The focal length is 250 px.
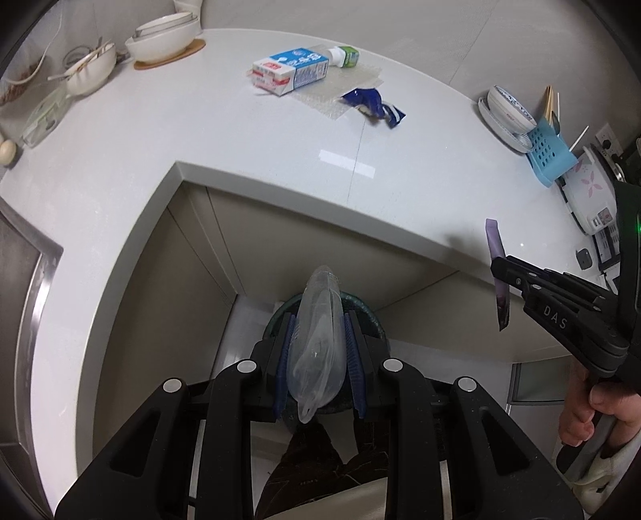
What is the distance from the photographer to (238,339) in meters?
0.913

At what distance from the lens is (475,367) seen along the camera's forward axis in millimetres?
1010

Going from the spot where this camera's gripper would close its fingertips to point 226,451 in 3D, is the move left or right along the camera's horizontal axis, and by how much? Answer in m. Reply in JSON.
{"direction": "left", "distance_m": 0.021}

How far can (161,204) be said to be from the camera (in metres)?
0.243

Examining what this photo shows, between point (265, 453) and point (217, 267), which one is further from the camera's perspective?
point (265, 453)

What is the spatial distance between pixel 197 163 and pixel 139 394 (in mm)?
377

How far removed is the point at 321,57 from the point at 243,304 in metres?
0.887

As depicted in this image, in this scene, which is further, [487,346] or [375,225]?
[487,346]

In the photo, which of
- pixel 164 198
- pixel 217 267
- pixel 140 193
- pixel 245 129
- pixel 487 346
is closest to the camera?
pixel 140 193

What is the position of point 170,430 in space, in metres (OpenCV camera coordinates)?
(-0.038, 0.044, 0.044)

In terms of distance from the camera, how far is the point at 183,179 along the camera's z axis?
26.7cm

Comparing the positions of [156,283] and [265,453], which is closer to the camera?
[156,283]

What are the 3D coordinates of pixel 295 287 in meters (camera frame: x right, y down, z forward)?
(-0.059, 0.063, 0.631)

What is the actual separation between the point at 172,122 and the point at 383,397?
1.251 ft

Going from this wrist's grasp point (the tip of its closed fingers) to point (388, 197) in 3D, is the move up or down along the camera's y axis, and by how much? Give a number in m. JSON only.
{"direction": "up", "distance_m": 0.110}

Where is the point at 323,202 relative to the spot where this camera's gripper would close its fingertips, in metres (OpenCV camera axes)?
(0.006, -0.098, 0.123)

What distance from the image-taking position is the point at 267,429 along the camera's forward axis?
83.1cm

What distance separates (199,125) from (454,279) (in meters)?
0.449

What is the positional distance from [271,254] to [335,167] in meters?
0.246

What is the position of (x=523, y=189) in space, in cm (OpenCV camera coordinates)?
(43.1, -15.4, 36.5)

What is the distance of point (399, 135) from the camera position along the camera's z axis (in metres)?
0.319

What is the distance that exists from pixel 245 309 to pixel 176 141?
795mm

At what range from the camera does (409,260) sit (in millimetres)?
351

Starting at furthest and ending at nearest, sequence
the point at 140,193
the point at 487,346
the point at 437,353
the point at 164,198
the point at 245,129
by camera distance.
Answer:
the point at 437,353 → the point at 487,346 → the point at 245,129 → the point at 164,198 → the point at 140,193

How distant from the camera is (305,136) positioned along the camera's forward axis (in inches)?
11.05

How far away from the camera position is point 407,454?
4.0 cm

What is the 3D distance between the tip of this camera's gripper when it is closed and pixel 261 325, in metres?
0.880
